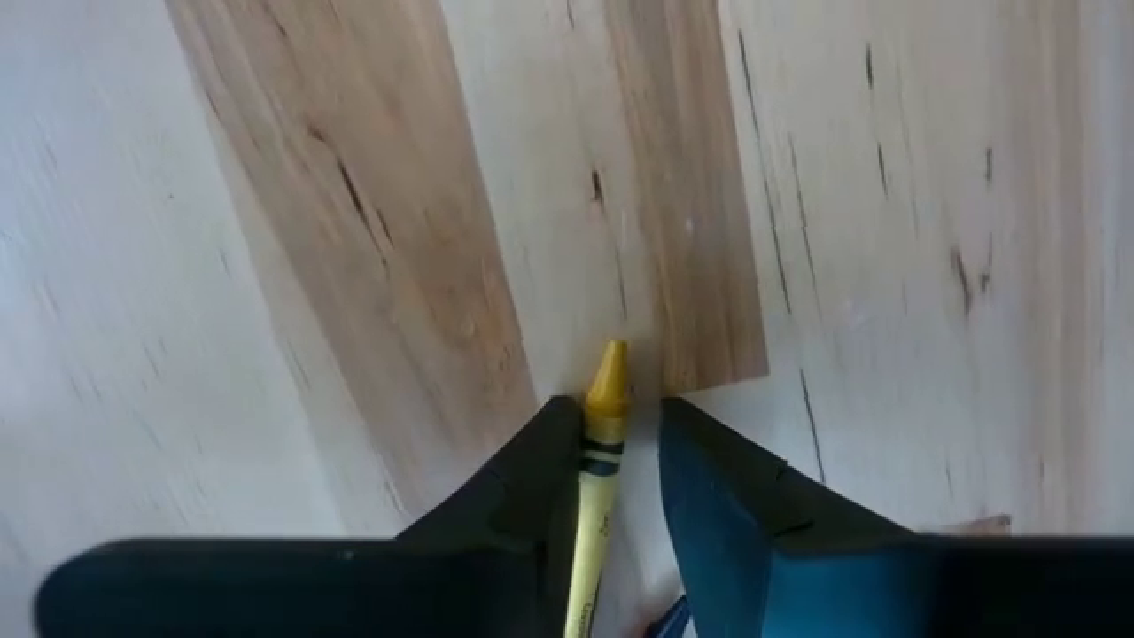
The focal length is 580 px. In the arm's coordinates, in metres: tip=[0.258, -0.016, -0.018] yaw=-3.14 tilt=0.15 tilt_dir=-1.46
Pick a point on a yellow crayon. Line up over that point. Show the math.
Yellow crayon: pixel (603, 465)
Where the gripper would land: (624, 424)
Error right in the image ≈ -0.004 m
Error up in the image ≈ -0.005 m
Image right, in the arm's axes = (cos(yaw), sin(yaw)) = (cos(-3.14), sin(-3.14)) = (-1.000, -0.002)
Image up, in the arm's axes = (-sin(yaw), cos(yaw)) = (0.002, -1.000)
Move = error right × image right + error up × image up = -0.004 × (-1.000, -0.002) + (-0.005) × (0.002, -1.000) = (0.004, 0.005) m
Target = tip + move = (0.258, -0.016) + (0.004, 0.005) = (0.262, -0.011) m
Length of the move = √(0.004² + 0.005²) = 0.006 m
Lined up before moving (within 0.02 m)? 0.006 < 0.02, so yes
